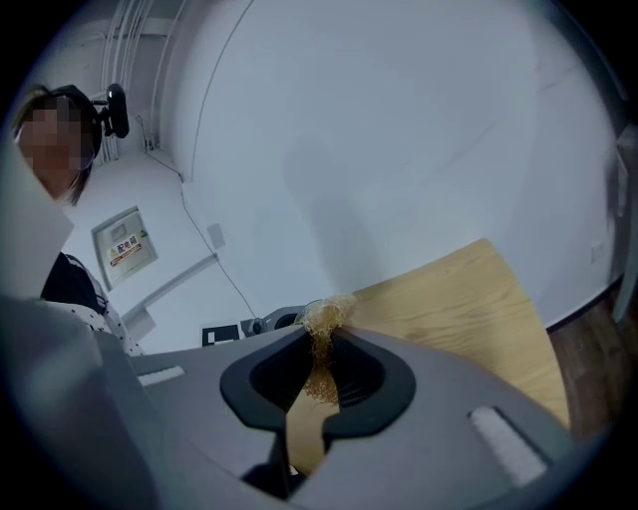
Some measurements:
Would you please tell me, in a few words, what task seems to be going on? Gripping a golden-brown item
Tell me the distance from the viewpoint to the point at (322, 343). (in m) 0.095 m
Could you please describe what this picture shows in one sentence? A fisheye view from a gripper shows its black jaws around a golden-brown, stringy-looking item near a wooden surface, with a person wearing a head-mounted device on the left and a pale wall behind.
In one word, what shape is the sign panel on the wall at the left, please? Rectangular
